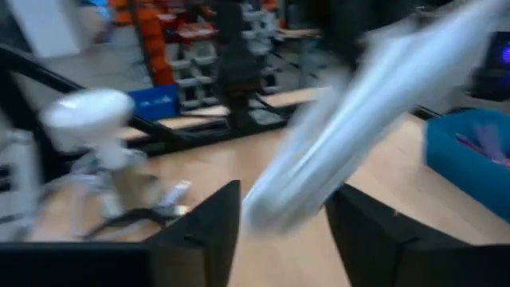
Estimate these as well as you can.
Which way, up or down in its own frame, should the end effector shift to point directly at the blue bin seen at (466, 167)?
down
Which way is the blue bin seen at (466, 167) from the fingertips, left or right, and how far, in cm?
right 27.5 centimetres
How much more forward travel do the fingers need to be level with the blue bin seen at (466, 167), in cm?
21.9 centimetres
